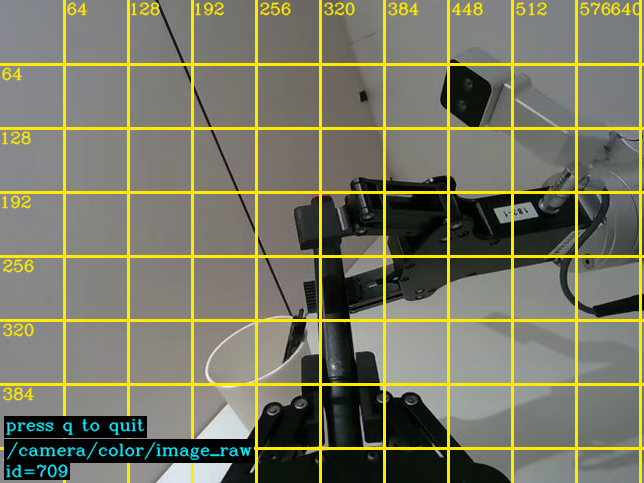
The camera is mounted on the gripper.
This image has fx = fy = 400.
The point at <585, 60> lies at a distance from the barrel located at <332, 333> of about 62.7 centimeters.
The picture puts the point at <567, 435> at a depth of 29.2 centimeters.
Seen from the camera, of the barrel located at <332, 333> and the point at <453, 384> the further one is the point at <453, 384>.
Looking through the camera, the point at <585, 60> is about 57.2 centimeters away.
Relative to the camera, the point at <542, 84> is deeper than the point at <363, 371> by 45.3 centimeters.
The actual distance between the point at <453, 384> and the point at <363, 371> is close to 25.5 centimeters.
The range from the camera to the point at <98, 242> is 36.6 centimeters.
